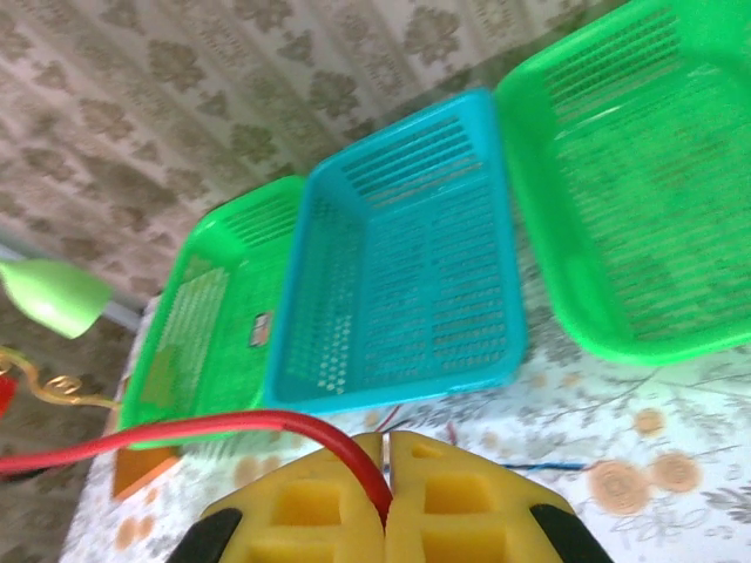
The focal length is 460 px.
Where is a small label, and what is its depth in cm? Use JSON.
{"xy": [262, 325], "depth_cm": 67.1}
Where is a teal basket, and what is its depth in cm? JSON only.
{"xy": [400, 310], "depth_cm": 54.7}
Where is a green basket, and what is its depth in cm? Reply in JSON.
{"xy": [627, 117], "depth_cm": 50.8}
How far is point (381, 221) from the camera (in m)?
0.65
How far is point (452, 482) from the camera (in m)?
0.07
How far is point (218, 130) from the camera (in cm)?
63.0
